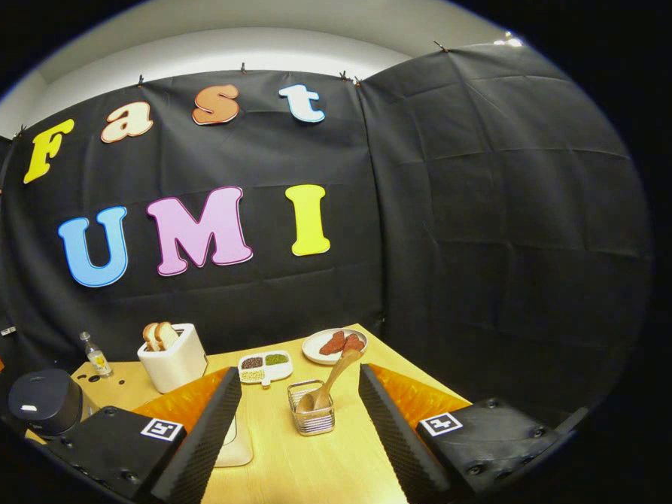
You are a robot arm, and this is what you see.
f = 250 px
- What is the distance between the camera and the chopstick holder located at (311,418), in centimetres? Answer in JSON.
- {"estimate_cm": 33.0}
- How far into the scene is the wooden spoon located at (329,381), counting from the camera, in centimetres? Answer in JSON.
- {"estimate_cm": 36.9}
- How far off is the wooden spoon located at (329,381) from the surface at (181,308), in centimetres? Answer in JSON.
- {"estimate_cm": 63.0}
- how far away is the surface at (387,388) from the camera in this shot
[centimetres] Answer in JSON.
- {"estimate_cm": 10.3}
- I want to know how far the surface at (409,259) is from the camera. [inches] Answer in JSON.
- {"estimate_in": 42.8}
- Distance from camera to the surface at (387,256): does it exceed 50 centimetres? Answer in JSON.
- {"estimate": true}
